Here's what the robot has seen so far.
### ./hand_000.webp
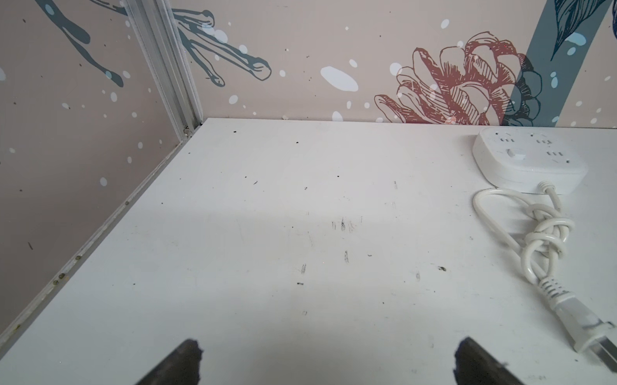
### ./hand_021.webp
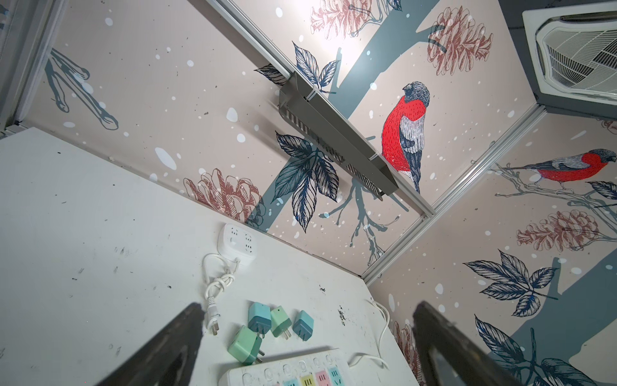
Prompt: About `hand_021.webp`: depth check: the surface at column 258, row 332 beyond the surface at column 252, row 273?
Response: No

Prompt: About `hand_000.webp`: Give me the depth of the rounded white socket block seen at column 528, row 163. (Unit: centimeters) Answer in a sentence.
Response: Its depth is about 27.2 cm.

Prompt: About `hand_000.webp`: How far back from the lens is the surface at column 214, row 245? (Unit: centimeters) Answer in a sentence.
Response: The surface at column 214, row 245 sits about 25.7 cm away.

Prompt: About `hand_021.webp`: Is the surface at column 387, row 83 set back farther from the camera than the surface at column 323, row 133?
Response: Yes

